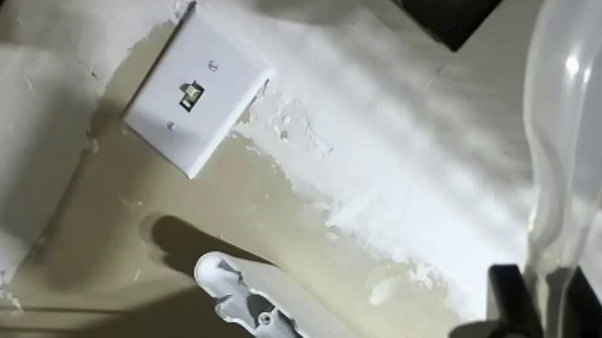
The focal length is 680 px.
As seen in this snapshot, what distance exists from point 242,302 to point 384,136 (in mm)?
153

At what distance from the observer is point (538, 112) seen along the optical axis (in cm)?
15.2

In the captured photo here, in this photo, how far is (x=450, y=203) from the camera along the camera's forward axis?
1.594 feet

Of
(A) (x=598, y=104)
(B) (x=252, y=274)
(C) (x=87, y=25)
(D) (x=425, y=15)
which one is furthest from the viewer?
(C) (x=87, y=25)

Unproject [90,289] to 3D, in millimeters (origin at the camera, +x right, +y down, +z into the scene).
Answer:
(-175, 103, 609)

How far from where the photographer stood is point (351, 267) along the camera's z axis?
526 millimetres

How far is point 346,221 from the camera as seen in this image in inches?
20.31

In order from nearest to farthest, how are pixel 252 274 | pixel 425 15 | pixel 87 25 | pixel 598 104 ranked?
pixel 598 104 → pixel 425 15 → pixel 252 274 → pixel 87 25

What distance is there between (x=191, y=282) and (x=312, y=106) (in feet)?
0.610

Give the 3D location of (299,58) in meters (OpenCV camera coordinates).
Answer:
(0.000, -0.077, 0.492)

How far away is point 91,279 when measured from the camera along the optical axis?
605mm

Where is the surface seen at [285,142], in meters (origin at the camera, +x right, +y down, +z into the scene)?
(-0.010, -0.019, 0.514)

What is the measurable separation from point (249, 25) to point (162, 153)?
4.83 inches

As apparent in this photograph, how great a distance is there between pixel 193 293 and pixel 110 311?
0.269ft

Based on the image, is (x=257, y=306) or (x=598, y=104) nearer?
(x=598, y=104)

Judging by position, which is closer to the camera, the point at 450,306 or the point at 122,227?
the point at 450,306

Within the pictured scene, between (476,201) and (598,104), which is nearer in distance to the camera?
(598,104)

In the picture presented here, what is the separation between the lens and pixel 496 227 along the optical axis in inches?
18.88

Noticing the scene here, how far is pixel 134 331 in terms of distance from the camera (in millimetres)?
609

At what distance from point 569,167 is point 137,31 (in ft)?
1.405

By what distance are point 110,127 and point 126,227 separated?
8.2 centimetres

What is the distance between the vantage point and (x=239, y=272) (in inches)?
19.05

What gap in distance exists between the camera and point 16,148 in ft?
1.929
